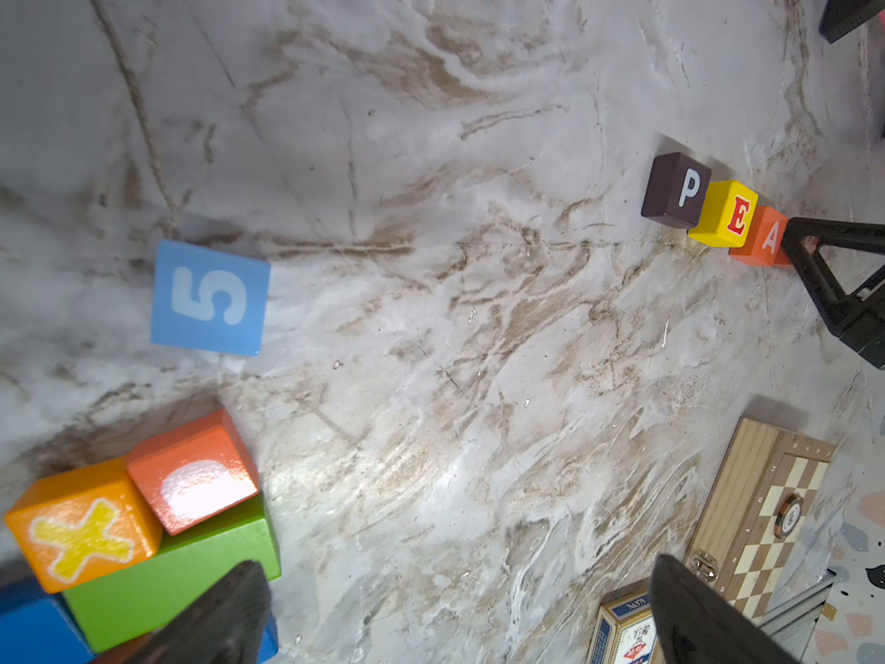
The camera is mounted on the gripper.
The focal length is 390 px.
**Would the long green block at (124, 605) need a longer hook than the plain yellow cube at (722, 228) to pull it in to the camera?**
no

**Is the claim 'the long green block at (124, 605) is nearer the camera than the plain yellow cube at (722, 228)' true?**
yes

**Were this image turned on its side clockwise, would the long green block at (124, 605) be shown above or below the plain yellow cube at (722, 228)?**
above

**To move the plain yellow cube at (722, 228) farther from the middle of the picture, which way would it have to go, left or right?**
right

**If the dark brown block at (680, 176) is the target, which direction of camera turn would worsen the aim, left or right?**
left

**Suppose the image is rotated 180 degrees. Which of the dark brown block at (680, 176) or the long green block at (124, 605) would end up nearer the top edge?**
the long green block

